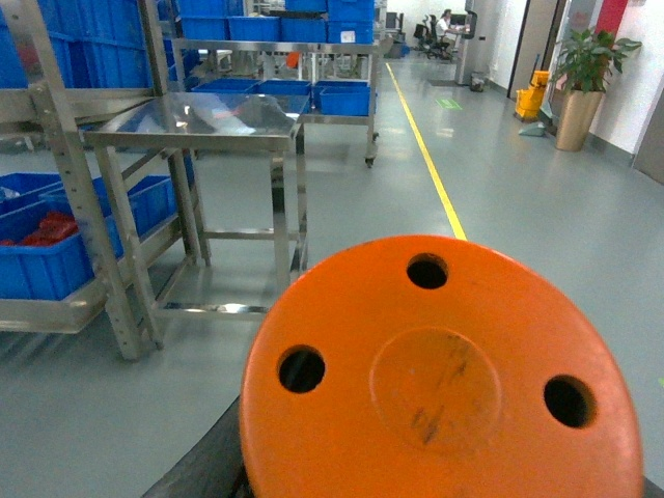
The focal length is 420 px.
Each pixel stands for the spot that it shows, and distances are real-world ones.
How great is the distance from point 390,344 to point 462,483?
25mm

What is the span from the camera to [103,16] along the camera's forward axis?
1.31 metres

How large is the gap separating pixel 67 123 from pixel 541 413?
1246 millimetres

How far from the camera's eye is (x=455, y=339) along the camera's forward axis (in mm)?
76

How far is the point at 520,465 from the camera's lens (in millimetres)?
65

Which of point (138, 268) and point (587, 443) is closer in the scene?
point (587, 443)

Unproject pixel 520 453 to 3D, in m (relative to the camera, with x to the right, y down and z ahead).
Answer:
(0.029, 0.031, 0.066)

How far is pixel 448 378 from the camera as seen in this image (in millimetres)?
72

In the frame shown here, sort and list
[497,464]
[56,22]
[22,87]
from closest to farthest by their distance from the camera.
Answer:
[497,464]
[22,87]
[56,22]

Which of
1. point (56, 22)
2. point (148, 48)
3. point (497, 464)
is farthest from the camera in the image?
point (148, 48)

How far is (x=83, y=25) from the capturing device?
1.25 m

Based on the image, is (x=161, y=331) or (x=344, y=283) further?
(x=161, y=331)

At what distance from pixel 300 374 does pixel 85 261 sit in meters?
1.39

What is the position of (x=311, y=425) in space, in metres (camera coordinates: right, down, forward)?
(-0.005, 0.028, 0.070)

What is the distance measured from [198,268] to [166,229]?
283 mm

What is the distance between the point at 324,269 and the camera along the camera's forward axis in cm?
8.6

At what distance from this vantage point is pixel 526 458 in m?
0.07

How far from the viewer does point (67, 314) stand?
1.16 m

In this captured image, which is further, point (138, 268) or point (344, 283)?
point (138, 268)

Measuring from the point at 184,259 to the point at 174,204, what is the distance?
277 mm

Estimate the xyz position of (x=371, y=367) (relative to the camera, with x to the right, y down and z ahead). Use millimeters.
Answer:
(6, 19, 74)

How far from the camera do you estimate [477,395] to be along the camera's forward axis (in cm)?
7.1

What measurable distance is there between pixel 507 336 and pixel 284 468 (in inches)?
1.77
